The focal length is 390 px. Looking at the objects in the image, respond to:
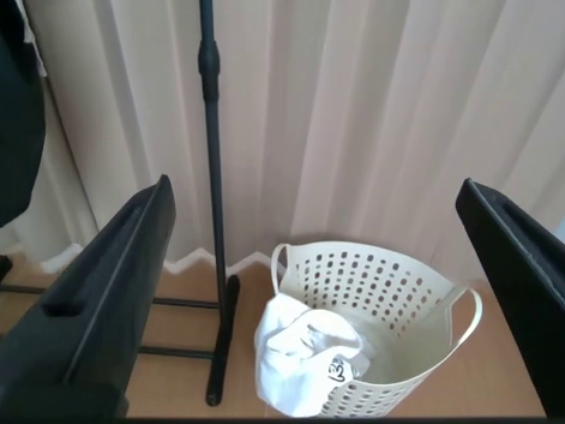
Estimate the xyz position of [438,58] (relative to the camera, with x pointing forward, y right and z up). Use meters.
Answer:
(0.830, 0.339, 0.334)

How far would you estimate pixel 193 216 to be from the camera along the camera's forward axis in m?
1.247

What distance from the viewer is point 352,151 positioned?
1025 mm

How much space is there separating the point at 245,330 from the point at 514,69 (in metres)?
0.985

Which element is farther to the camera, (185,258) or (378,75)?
(185,258)

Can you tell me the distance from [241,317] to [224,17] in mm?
846

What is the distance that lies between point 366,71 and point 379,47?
59 millimetres

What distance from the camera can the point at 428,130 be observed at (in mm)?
960

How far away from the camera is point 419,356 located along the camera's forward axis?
971 mm

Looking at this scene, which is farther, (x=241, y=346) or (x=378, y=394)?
(x=241, y=346)

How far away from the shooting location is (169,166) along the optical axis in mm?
1084

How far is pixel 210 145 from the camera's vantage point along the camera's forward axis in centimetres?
70.6

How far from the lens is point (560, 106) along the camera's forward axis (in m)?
0.895

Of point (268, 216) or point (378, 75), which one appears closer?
point (378, 75)

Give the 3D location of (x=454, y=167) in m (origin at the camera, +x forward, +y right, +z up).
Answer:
(1.034, 0.464, 0.120)

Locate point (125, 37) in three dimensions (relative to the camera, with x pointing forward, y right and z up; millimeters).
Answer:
(821, -334, 370)

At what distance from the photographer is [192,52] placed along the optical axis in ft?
2.879

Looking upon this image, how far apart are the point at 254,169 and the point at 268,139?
0.103 meters

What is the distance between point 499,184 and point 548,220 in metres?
0.247

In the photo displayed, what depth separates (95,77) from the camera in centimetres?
92.8

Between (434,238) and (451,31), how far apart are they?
0.651 metres
